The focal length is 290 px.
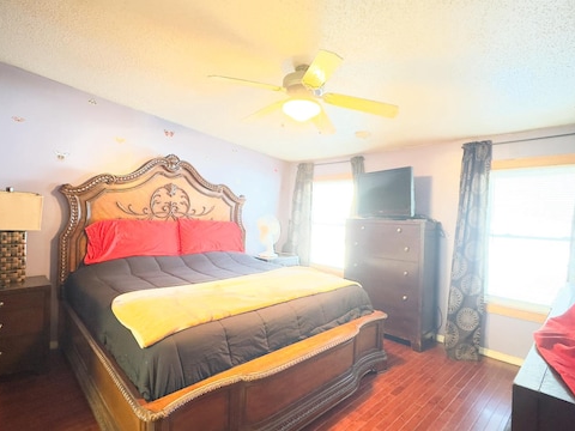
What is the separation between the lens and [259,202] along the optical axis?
434 cm

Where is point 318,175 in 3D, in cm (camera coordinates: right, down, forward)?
(45, -62, 443)

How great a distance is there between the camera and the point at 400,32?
154 cm

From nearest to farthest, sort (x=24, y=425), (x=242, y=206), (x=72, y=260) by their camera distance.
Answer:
1. (x=24, y=425)
2. (x=72, y=260)
3. (x=242, y=206)

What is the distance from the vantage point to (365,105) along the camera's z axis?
1.83 metres

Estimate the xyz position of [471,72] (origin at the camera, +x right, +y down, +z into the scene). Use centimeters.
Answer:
(117, -91, 187)

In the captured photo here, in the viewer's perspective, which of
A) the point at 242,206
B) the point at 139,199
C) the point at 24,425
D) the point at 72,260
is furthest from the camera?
the point at 242,206

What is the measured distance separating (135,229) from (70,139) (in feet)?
3.27

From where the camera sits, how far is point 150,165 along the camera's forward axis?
3.02 m

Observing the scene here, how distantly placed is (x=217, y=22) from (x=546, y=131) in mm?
3014

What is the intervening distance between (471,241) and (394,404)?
1.78 metres

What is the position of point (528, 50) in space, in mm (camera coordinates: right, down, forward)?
(1322, -906, 1622)

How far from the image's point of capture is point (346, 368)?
81.1 inches

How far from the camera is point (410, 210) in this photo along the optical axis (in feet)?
10.3

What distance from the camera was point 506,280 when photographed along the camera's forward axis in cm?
298

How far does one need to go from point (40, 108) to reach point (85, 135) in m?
0.37

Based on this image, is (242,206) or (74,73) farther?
(242,206)

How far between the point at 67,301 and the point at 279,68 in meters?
2.54

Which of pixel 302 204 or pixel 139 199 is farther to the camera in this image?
pixel 302 204

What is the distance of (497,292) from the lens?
9.83ft

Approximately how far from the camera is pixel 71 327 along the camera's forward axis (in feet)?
7.30

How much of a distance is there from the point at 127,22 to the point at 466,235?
3.32 m

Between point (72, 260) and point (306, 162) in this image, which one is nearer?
point (72, 260)
